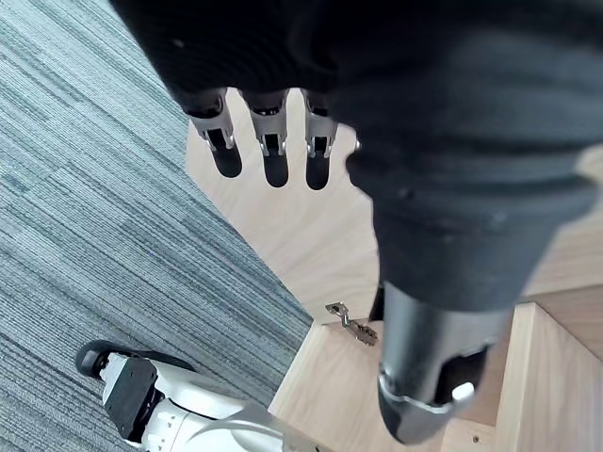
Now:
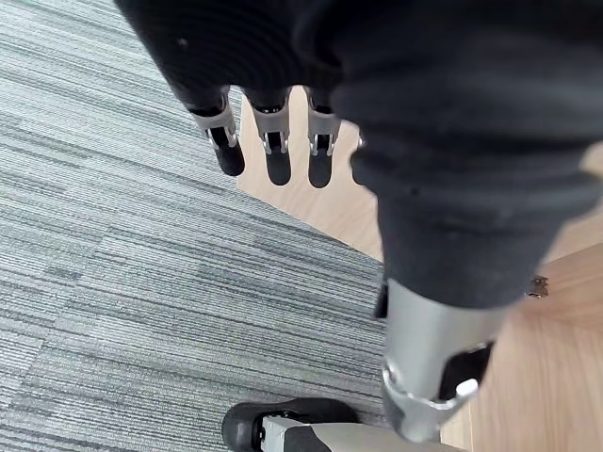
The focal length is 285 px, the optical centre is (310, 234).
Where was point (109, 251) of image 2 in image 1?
[59, 181]
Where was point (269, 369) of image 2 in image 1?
[143, 321]
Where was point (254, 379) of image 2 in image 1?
[127, 323]
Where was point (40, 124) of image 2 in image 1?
[54, 61]
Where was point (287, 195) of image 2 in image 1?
[217, 192]
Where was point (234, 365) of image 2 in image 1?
[115, 307]
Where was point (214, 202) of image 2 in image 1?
[165, 176]
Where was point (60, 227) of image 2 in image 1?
[30, 147]
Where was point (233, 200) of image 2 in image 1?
[182, 179]
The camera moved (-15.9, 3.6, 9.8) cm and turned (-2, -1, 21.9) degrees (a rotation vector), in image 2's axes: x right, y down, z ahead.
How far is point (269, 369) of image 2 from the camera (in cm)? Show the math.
In image 1: (143, 321)
Lens distortion: small
With the camera's turn undone = (143, 321) rotated by (2, 1, -21.9) degrees = (193, 363)
Shift in x = 193 − 269 = -76 px
Pixels from centre = 193 − 310 = -117 px
Depth = (focal length × move right − pixels from centre × move ahead) / shift = (285 × (-15.9) − (-117) × 9.8) / (-76) = (-4531.5 − (-1146.6)) / (-76) = -3384.9 / (-76) = 44.5 cm
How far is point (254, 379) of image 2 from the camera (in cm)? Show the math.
In image 1: (127, 323)
Lens distortion: small
With the camera's turn undone = (127, 323) rotated by (2, 1, -21.9) degrees = (180, 371)
Shift in x = 180 − 254 = -74 px
Pixels from centre = 180 − 310 = -130 px
Depth = (focal length × move right − pixels from centre × move ahead) / shift = (285 × (-15.9) − (-130) × 9.8) / (-74) = (-4531.5 − (-1274)) / (-74) = -3257.5 / (-74) = 44.0 cm
